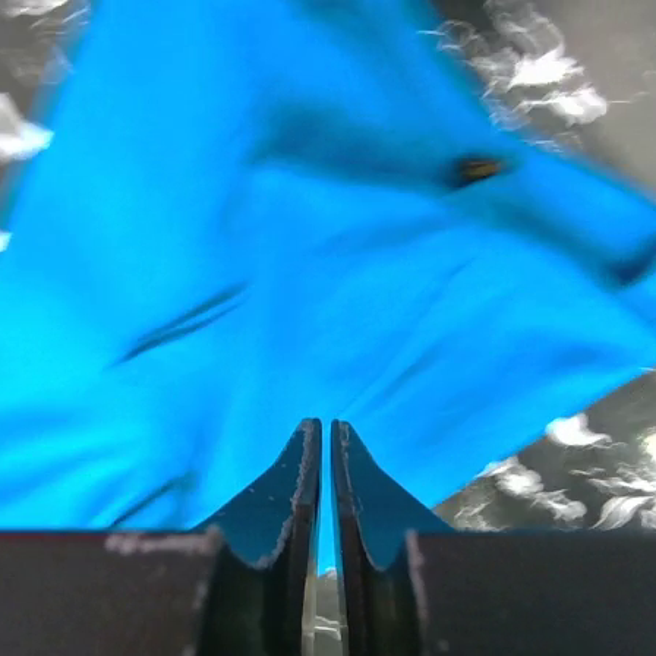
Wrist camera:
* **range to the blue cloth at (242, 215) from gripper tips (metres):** 0.099
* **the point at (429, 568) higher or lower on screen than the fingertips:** lower
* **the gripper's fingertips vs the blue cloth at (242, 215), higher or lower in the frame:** lower
